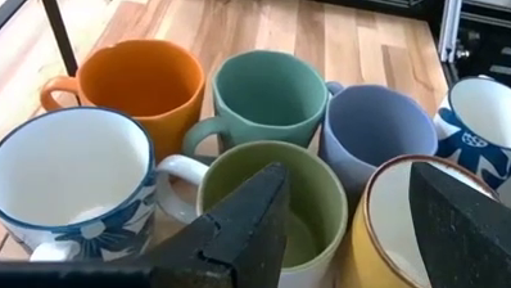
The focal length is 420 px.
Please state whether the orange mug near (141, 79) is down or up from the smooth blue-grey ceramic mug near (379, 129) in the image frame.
up

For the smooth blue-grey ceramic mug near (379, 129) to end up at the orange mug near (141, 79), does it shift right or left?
left

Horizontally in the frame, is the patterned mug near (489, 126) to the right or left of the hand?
right

